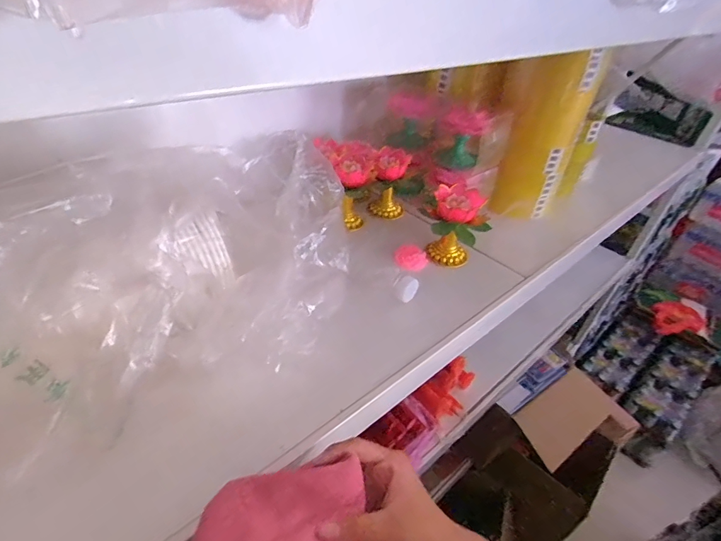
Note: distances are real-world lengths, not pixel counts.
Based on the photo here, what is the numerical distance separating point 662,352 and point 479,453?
1026mm

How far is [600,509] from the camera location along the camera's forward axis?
1544mm

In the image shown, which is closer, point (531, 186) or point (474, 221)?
point (474, 221)

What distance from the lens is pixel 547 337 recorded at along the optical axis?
1.534 metres

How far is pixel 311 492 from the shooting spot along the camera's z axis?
28.9 cm

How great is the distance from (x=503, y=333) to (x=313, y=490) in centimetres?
138.7

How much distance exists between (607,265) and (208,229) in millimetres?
1295

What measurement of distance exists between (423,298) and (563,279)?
1.038 metres

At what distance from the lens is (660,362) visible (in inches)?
63.19

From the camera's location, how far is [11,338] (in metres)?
0.300

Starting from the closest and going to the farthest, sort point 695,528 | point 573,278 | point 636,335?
point 695,528
point 573,278
point 636,335

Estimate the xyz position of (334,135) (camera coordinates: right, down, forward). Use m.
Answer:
(-0.049, -0.254, 0.782)

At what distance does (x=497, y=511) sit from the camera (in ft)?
3.739

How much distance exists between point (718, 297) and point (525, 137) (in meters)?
1.661

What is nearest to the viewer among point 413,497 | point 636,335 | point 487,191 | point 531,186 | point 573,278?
point 413,497

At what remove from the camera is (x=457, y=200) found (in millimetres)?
563

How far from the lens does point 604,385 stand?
4.975ft

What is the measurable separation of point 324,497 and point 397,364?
23.9 centimetres

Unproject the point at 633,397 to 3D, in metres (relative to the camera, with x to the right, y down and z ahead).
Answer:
(0.984, 0.457, 1.498)

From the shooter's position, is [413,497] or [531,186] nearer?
[413,497]

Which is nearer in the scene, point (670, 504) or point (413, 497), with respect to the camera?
point (413, 497)

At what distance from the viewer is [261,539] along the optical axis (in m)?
0.264

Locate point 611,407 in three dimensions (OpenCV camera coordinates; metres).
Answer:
(0.841, 0.457, 1.393)
